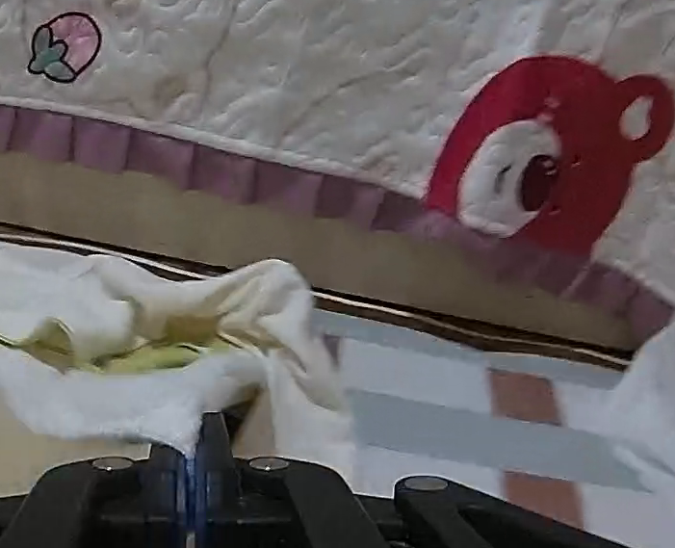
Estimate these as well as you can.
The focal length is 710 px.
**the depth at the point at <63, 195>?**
The z-distance from the camera to the point at <63, 195> is 26.5 inches.

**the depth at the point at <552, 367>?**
The z-distance from the camera to the point at <552, 367> is 26.7 inches.

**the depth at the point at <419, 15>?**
The z-distance from the camera to the point at <419, 15> is 22.6 inches.

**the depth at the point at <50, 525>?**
The z-distance from the camera to the point at <50, 525> is 2.9 inches.

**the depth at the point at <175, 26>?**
The z-distance from the camera to the point at <175, 26> is 23.0 inches.

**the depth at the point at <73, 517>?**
The z-distance from the camera to the point at <73, 517> is 3.0 inches.

